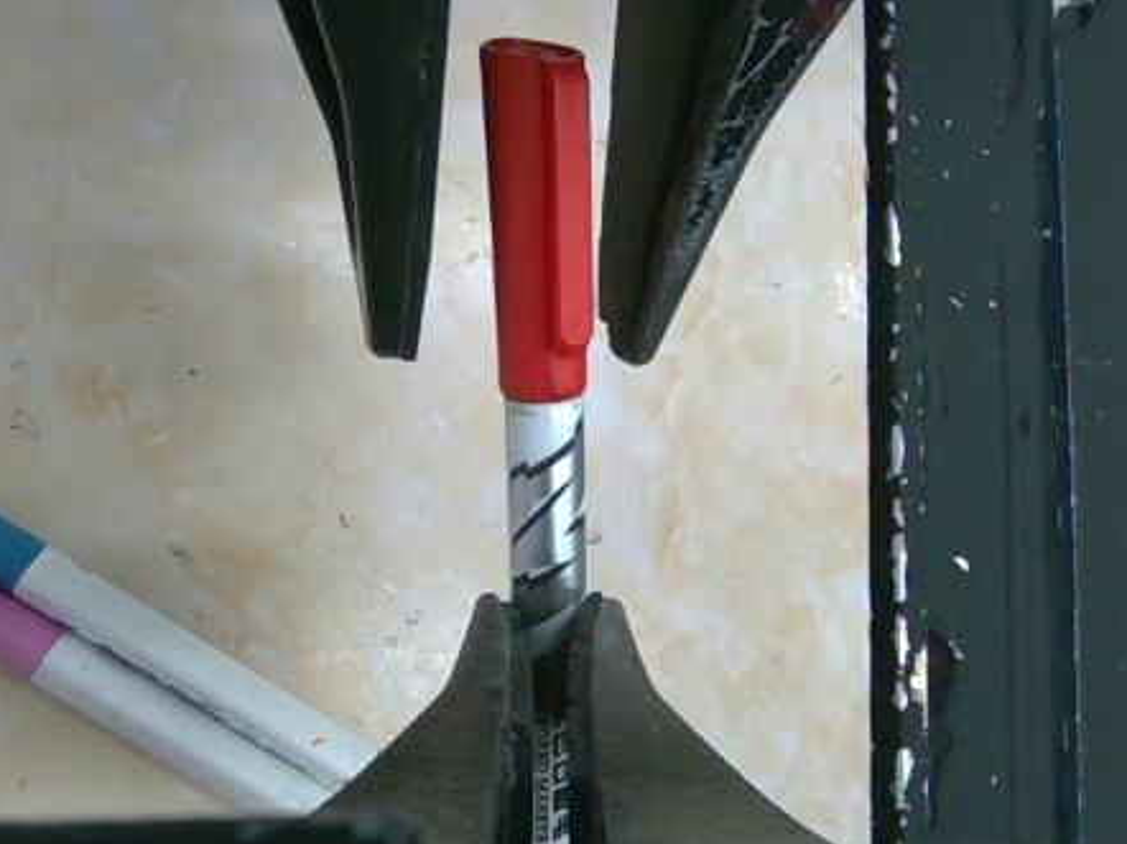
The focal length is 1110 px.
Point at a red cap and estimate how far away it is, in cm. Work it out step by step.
Location: (536, 105)
Opposite edges: (532, 42), (554, 401)
Size in pixels = √((554 - 532)² + (401 - 42)²) = 360 px
Real size ≈ 4.0 cm
Distance from the camera = focal length · real size / size in pixels = 1110 · 4.0 / 360 = 12.3 cm
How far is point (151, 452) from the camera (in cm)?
24.7
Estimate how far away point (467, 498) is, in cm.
27.3
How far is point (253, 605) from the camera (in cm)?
25.3
